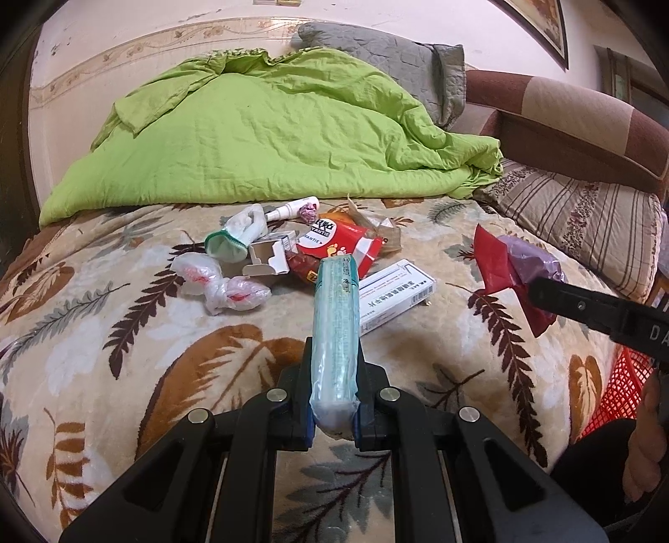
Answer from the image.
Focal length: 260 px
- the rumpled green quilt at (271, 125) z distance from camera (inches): 20.0
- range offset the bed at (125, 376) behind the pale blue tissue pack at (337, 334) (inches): 2.2
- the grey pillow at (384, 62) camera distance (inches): 24.9
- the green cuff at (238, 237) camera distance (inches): 9.5
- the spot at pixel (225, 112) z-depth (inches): 18.5
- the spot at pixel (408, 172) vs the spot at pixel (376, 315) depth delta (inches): 13.8
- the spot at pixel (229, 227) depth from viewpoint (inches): 10.3
